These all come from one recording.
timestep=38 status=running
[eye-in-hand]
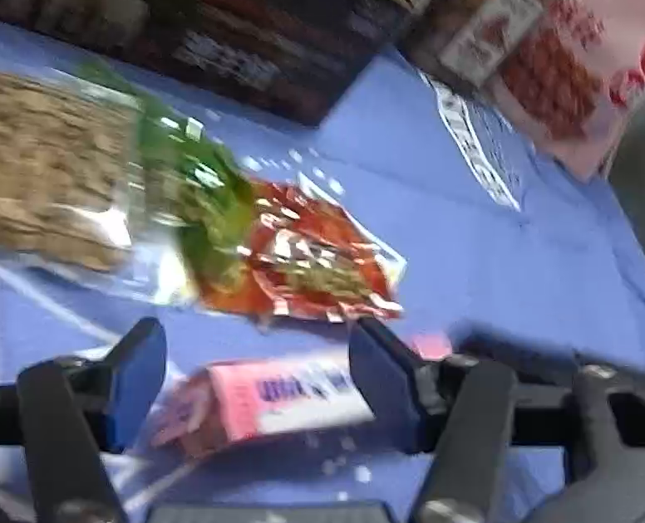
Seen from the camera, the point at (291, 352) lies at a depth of 22 centimeters.
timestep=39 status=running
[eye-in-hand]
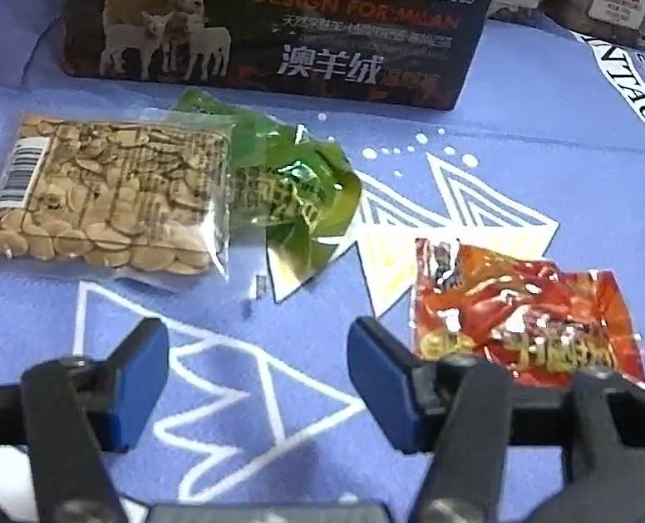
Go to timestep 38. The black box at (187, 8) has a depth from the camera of 24 centimeters.
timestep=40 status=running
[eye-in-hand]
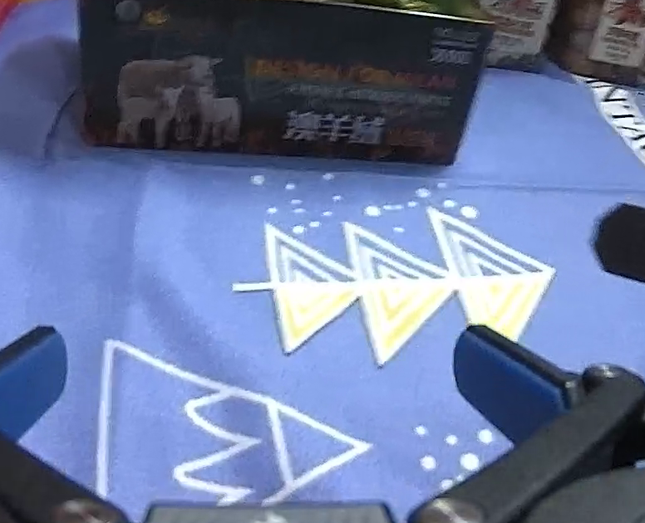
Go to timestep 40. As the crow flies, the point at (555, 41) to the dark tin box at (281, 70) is 29 centimeters.
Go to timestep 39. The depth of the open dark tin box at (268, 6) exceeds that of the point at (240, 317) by 5 centimeters.
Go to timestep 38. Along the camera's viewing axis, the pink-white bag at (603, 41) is 51 centimeters out.
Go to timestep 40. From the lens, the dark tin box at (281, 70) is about 28 centimeters away.
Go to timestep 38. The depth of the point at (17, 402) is 9 centimeters.
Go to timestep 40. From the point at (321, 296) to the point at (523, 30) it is 30 centimeters.
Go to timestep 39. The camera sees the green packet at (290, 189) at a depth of 23 centimeters.
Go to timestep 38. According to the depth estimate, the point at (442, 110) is 47 centimeters from the camera.
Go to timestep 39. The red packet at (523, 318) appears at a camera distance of 22 centimeters.
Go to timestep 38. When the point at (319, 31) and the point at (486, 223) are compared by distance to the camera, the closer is the point at (319, 31).
